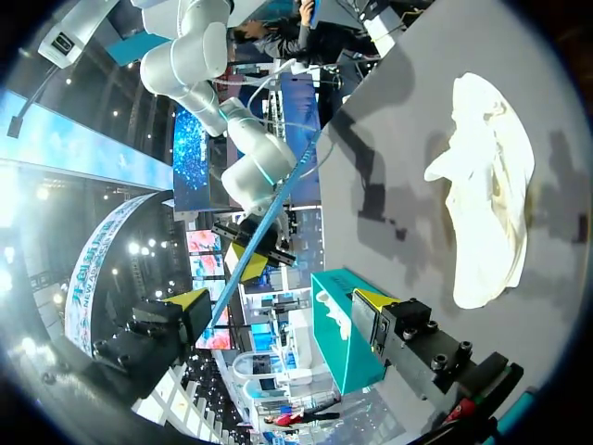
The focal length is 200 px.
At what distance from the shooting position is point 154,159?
4.204 meters

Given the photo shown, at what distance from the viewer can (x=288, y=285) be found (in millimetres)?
6615

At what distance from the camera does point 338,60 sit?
44.42 inches

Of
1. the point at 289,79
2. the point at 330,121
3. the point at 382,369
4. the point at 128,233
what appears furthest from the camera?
the point at 128,233

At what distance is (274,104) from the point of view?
2.396m

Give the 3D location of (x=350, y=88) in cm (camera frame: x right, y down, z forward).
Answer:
(67.4, -149.0, 174.9)

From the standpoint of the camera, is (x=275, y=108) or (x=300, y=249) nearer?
(x=275, y=108)

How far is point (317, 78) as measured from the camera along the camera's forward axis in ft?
7.756

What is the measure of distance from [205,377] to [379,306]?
8.795m

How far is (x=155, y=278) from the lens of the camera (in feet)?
15.944

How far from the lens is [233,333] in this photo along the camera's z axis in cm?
612.9

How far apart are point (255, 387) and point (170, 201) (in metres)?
6.376

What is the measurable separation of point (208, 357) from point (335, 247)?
307.36 inches

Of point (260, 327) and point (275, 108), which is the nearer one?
point (275, 108)

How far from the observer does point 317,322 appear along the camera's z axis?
2.463 ft

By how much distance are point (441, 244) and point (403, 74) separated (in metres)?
0.353

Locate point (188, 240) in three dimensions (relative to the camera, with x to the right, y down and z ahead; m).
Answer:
(-3.599, 0.660, 6.262)
